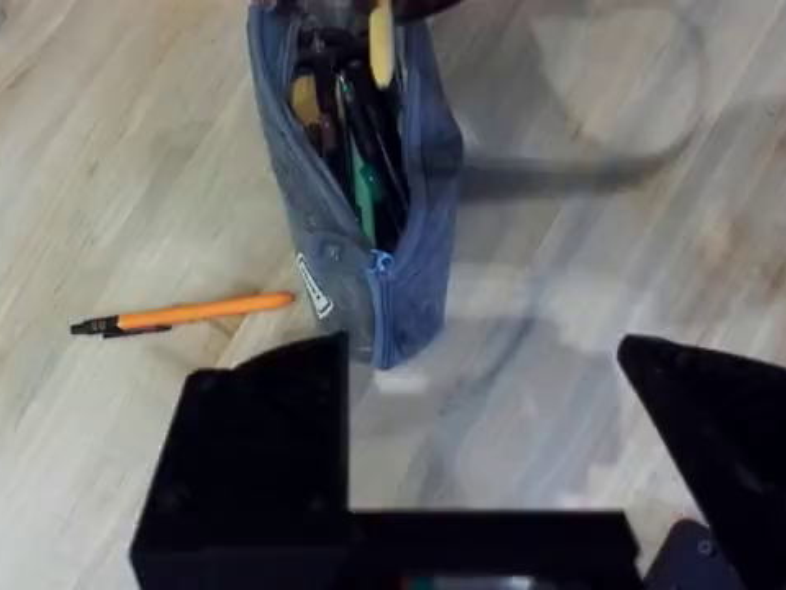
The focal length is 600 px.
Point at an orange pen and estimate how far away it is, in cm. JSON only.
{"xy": [146, 322], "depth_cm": 38.3}
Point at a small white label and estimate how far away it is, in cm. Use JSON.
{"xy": [320, 302], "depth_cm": 33.6}
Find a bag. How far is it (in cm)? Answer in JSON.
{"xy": [375, 289], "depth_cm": 29.9}
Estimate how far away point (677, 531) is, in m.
0.349
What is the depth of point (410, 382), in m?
0.375
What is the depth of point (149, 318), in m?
0.383
